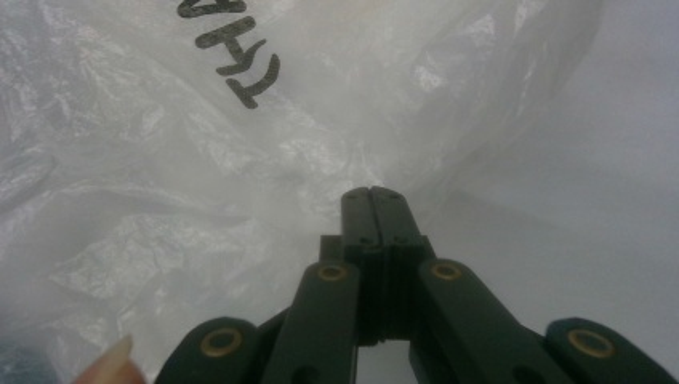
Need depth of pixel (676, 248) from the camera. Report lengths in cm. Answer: 12 centimetres
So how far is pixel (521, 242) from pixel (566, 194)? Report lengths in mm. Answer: 26 millimetres
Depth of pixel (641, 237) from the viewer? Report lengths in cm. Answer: 12 centimetres
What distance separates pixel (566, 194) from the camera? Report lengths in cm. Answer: 13 centimetres
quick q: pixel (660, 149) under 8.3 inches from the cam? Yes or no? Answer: yes
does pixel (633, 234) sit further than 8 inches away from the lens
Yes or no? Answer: no
